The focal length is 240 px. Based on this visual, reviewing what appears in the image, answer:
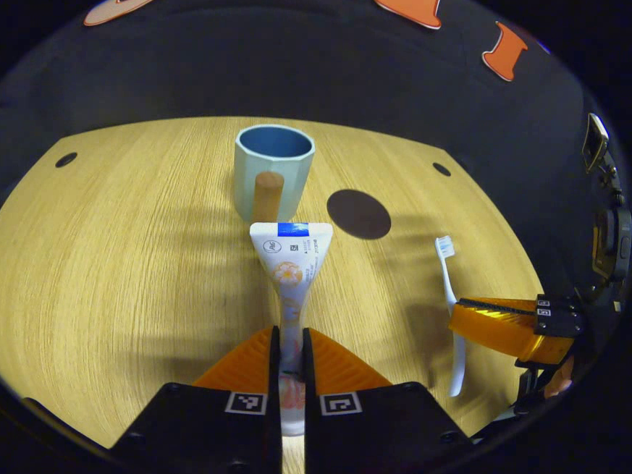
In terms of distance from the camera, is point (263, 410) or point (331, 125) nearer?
point (263, 410)

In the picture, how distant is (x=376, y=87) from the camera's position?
380 millimetres

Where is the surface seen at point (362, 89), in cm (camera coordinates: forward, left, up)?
(38.5, -10.9, 34.6)

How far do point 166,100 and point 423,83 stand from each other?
20.93 inches

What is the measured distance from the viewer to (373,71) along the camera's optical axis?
34.3cm

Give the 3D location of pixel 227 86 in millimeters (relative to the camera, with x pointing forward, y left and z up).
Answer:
(322, 152, 321)

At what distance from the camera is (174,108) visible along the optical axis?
0.329 meters

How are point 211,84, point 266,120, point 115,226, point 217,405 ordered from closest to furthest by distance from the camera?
point 217,405 < point 115,226 < point 211,84 < point 266,120

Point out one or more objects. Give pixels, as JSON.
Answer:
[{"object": "toothpaste", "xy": [290, 258]}, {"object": "desktop", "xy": [110, 273]}]

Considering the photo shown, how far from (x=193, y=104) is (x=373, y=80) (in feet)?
1.205

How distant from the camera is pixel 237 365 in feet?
0.277

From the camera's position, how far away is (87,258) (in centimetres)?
16.9

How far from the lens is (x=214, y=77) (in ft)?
0.961

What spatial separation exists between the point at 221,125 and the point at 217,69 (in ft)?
0.454

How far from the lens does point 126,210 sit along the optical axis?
0.223 meters

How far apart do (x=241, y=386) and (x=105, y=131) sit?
60.5cm

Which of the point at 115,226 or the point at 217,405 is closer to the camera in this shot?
the point at 217,405

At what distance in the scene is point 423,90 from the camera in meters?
0.372
